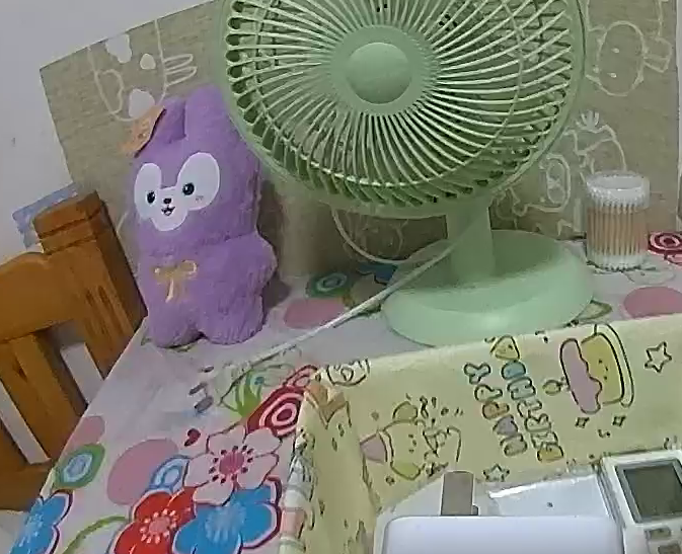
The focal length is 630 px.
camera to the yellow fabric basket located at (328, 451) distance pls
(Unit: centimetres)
I'd say 26.1 cm.
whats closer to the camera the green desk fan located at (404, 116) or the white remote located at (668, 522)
The white remote.
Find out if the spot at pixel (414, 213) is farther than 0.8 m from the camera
No
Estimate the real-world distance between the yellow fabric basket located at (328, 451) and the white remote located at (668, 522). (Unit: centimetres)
It's about 15.6 cm.
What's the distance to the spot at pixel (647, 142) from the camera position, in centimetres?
The camera is 52.8 cm from the spot at pixel (647, 142).
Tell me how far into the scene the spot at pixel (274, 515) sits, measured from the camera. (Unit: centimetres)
Somewhere near 34.5 cm.
